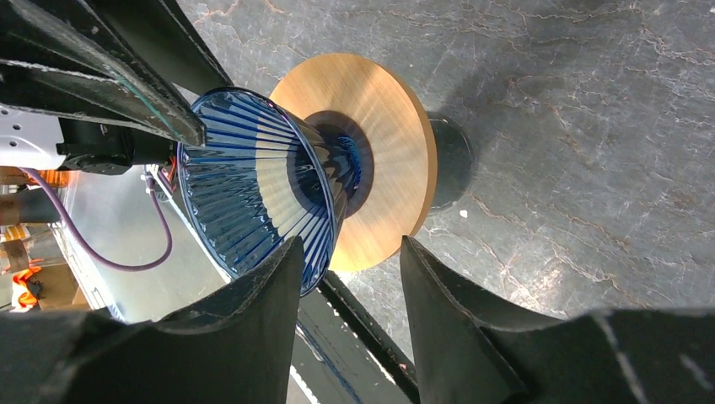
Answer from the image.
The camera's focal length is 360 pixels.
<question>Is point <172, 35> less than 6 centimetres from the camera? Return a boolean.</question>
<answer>False</answer>
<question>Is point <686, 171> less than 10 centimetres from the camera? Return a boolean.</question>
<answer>False</answer>
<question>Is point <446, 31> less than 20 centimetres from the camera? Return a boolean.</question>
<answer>False</answer>
